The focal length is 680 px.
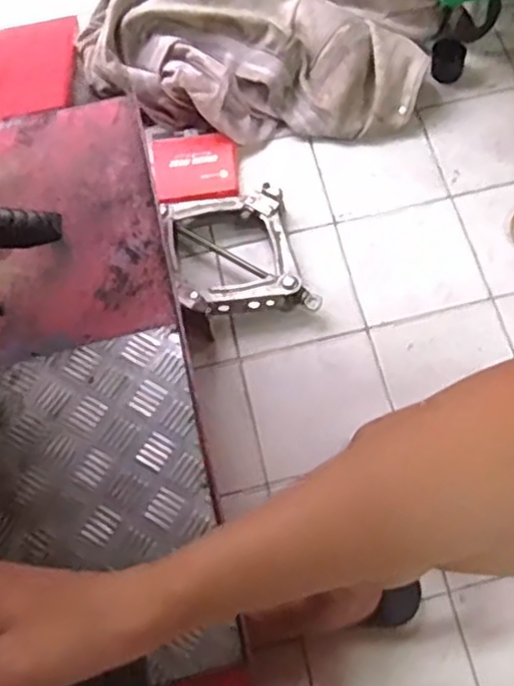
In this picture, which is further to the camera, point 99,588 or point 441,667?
point 441,667

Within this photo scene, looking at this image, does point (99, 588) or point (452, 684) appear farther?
point (452, 684)

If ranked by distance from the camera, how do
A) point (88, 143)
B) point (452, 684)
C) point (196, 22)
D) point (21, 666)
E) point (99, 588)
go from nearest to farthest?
1. point (21, 666)
2. point (99, 588)
3. point (452, 684)
4. point (88, 143)
5. point (196, 22)

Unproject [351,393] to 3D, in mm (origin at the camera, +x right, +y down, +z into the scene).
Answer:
(135, 72, 949)

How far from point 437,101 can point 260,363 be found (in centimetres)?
57.0

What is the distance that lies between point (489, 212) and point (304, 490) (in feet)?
2.745

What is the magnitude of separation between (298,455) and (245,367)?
0.568 ft

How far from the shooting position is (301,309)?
3.346 ft

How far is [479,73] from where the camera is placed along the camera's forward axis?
1190 mm

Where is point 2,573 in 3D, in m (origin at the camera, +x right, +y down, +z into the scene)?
(-0.120, 0.110, 0.333)

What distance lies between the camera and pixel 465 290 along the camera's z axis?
1.008m

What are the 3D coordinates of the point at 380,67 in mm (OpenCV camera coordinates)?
(210, -460, 1147)

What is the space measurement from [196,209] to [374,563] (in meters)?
0.832

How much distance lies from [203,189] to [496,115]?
51.8 cm

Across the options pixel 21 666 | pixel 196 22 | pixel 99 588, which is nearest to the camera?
pixel 21 666

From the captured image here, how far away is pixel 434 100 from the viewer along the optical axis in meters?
1.175

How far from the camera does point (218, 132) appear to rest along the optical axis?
3.839 feet

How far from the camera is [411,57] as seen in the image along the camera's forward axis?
115.7cm

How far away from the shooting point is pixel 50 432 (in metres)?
0.808

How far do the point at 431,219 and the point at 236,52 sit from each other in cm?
43.4

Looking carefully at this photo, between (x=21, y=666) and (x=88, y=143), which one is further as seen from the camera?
(x=88, y=143)

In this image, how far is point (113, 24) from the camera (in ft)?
3.862

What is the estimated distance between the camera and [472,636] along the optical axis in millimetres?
800
